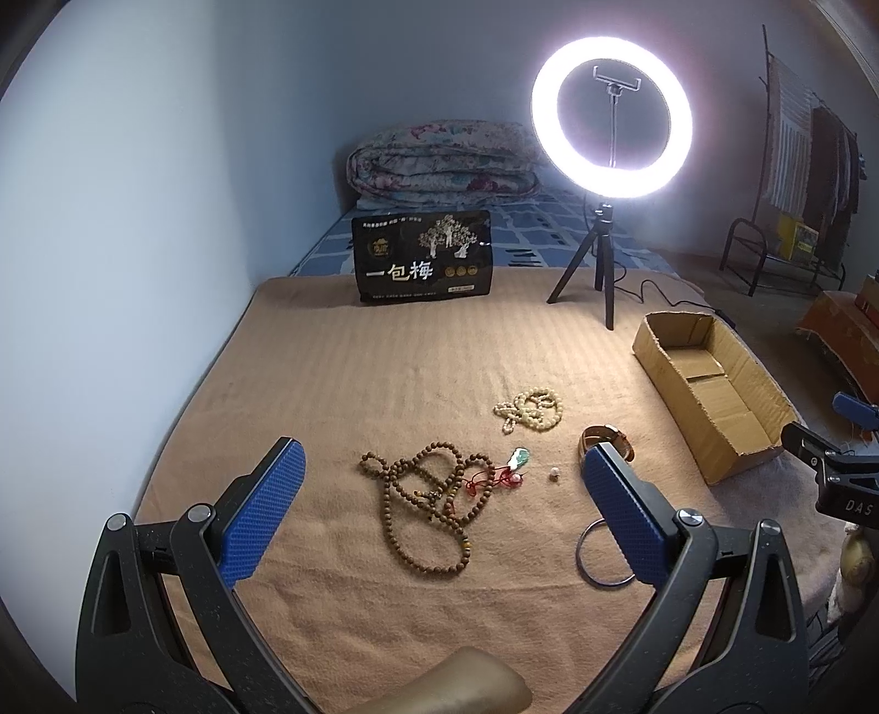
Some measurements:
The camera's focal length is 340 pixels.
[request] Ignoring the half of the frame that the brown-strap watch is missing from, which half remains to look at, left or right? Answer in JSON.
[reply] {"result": "right"}
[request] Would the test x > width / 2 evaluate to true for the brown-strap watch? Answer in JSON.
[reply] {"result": "yes"}
